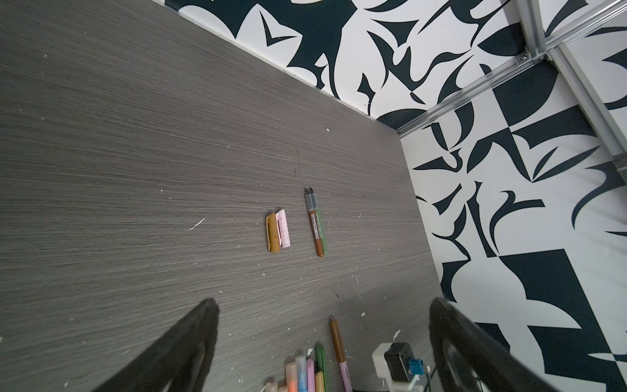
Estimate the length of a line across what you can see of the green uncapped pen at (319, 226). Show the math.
True span ≈ 12.1 cm
Edges: (311, 188), (326, 253)
Span in the image = √((326 − 311)² + (253 − 188)²) = 67 px
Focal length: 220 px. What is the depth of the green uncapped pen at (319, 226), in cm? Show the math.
Distance from the camera = focal length × true span ÷ span in the image = 220 × 12.1 ÷ 67 = 39.7 cm
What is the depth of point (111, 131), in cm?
26.0
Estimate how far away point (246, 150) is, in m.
0.373
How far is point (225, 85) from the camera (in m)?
0.390
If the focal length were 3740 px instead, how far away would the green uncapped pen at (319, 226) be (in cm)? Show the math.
Distance from the camera = focal length × true span ÷ span in the image = 3740 × 12.1 ÷ 67 = 675.4 cm
